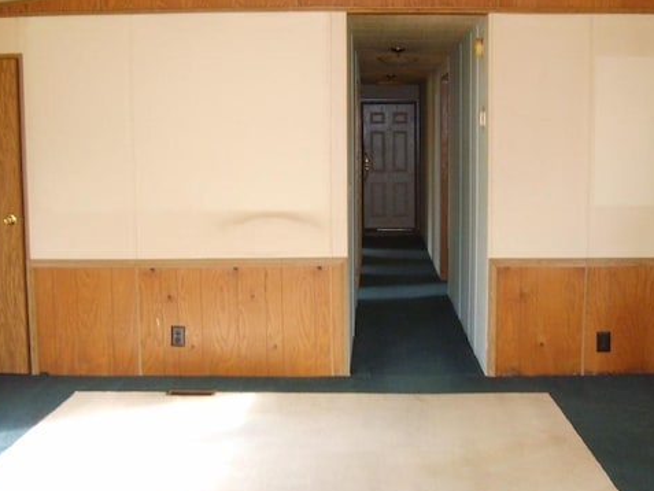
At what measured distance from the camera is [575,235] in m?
5.12

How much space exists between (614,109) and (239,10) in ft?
7.38

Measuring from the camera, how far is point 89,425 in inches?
171

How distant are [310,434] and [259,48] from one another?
7.37 feet

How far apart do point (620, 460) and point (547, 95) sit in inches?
86.0

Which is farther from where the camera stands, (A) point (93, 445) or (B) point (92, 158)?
(B) point (92, 158)

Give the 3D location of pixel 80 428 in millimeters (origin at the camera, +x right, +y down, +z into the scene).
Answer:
(-1203, 893, 4309)

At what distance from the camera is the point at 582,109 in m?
5.05

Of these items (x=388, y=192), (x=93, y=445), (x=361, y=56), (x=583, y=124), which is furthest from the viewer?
(x=388, y=192)

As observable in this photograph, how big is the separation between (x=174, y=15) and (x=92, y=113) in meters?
0.74

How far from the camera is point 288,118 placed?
5.12m

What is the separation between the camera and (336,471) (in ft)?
12.2

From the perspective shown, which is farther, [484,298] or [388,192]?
[388,192]

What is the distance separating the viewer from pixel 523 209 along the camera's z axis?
5120 millimetres

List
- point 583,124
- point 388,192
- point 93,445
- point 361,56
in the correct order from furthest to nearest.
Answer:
point 388,192
point 361,56
point 583,124
point 93,445

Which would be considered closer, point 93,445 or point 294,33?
point 93,445

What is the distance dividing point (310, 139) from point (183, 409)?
66.9 inches

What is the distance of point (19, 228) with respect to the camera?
5.29 metres

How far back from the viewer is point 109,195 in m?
5.22

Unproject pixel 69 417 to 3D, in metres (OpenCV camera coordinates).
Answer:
(-1.31, 0.88, 4.50)

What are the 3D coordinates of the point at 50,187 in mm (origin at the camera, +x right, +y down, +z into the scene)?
(-1639, -345, 5241)

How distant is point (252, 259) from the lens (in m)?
5.21

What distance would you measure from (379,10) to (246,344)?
2.11 metres
